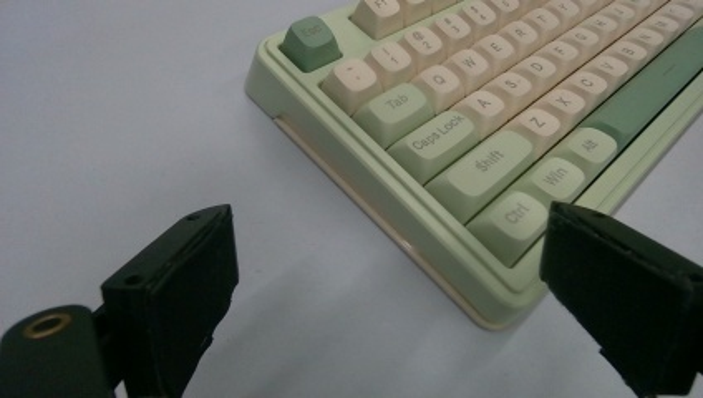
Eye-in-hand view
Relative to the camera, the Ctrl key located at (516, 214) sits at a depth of 11.2 centimetres.
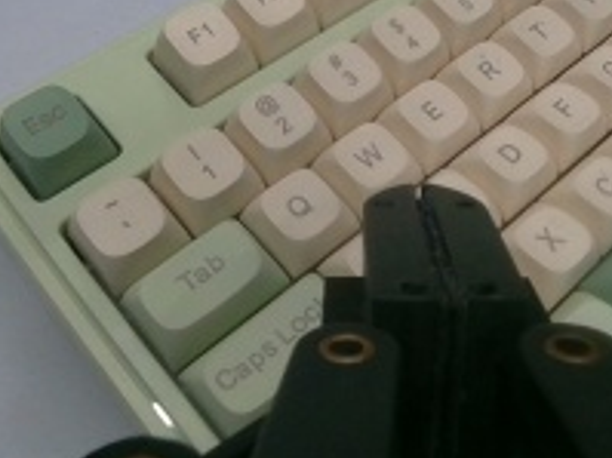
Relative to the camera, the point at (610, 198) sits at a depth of 13.4 centimetres.
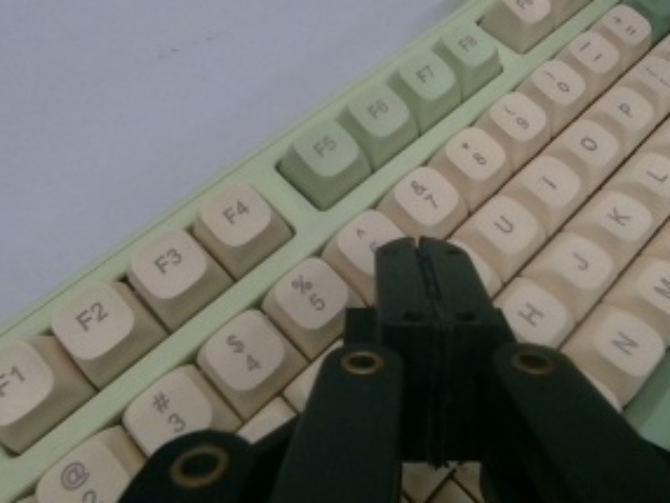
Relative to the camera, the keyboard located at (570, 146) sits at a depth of 13.6 centimetres.
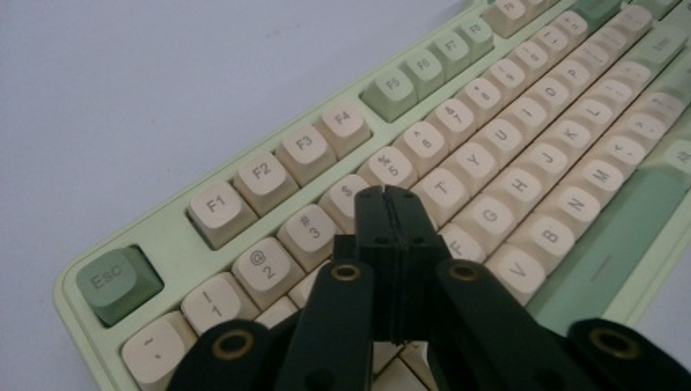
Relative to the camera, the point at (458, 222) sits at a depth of 12.7 centimetres.
